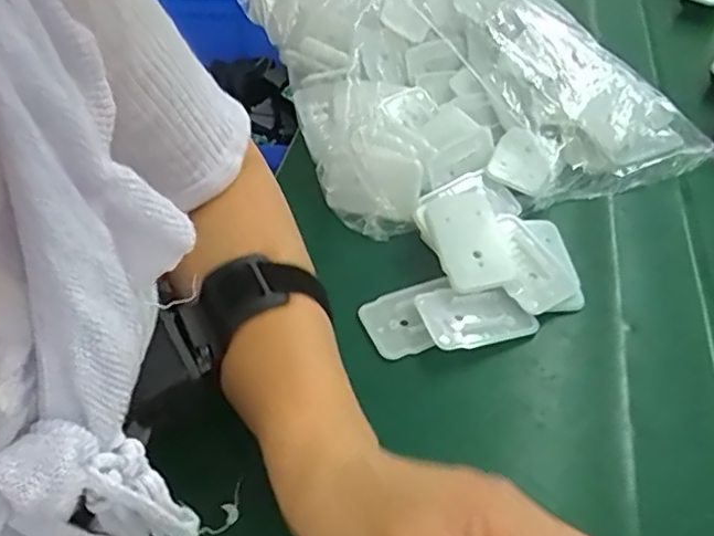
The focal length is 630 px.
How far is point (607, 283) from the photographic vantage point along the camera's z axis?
0.397 meters

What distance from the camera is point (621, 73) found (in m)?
0.473

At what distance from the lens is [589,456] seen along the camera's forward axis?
1.052ft

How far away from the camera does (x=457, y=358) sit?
35.7 cm

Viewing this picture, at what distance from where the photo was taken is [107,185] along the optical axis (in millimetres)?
214

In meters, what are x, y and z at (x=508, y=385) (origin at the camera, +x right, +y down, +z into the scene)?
(0.085, 0.065, 0.354)

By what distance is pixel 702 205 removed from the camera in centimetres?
46.9

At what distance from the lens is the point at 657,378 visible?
49.4 cm

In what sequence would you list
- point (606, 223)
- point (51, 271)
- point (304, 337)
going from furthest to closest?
point (606, 223), point (304, 337), point (51, 271)

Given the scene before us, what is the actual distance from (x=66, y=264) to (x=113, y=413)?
52mm

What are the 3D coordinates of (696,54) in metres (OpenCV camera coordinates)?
(0.312, -0.196, 0.568)

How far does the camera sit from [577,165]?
17.72 inches

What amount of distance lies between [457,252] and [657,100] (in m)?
0.201

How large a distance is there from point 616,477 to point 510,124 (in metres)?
0.261

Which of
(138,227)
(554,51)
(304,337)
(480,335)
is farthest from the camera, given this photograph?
(554,51)

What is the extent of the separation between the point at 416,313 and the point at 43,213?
237 mm

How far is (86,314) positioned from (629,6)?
71.2 centimetres

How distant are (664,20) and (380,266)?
459 mm

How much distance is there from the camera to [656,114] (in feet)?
1.474

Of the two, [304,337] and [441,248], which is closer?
[304,337]

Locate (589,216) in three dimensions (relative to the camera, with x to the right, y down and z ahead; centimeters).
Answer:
(16.2, -3.6, 43.6)

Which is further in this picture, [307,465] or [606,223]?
[606,223]

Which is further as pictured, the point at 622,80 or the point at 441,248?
the point at 622,80
